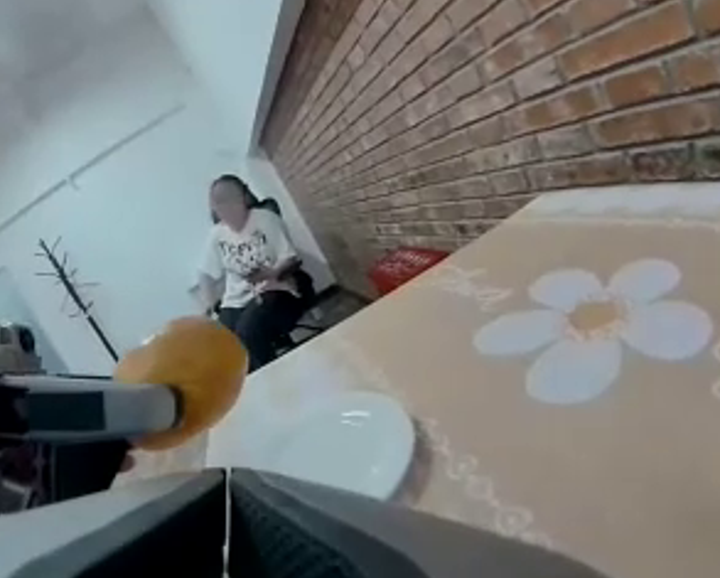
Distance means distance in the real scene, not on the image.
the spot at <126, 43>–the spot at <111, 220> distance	1.7m.
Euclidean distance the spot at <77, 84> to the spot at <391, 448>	3.8m.
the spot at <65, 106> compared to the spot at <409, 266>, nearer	The spot at <409, 266>.
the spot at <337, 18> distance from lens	1.0m.
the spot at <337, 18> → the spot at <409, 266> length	0.8m.
